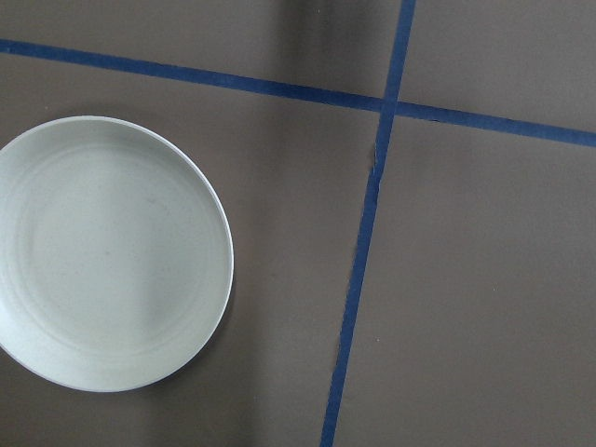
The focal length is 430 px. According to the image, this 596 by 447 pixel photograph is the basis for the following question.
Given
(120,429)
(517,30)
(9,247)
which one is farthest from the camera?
(120,429)

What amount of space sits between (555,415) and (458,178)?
0.204 metres

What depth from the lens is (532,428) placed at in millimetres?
339

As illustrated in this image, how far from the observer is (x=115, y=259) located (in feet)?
1.096

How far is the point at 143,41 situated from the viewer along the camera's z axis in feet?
1.044

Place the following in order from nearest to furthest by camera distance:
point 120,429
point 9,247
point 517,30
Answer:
point 517,30 → point 9,247 → point 120,429

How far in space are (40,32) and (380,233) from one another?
0.297 meters

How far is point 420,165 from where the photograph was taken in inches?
12.54

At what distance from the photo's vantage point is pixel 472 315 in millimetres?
330

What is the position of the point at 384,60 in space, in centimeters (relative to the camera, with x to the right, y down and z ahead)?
(6.1, -11.7, 31.1)

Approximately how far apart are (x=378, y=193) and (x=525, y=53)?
5.62 inches

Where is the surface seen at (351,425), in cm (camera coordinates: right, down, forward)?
(4.2, 16.3, 34.5)

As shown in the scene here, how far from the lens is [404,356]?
13.25 inches

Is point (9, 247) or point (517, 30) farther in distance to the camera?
point (9, 247)

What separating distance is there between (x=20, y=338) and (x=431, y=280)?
31.7 centimetres

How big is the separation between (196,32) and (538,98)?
25.3cm

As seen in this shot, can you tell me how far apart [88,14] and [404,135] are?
0.251m

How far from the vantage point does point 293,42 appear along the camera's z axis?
0.312m

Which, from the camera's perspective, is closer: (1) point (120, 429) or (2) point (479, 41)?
(2) point (479, 41)

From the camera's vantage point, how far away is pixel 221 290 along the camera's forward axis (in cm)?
32.4

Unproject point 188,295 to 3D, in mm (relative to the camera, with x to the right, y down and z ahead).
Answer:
(-85, 57, 333)

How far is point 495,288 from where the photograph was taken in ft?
1.073

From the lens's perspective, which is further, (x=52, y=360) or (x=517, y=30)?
(x=52, y=360)
